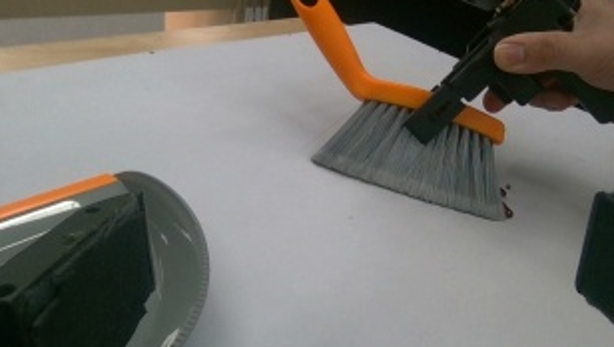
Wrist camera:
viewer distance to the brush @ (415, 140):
32 centimetres
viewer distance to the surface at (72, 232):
7 centimetres
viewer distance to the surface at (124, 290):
8 centimetres
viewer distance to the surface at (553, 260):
28 centimetres
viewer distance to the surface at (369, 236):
27 centimetres
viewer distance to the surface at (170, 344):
16 centimetres
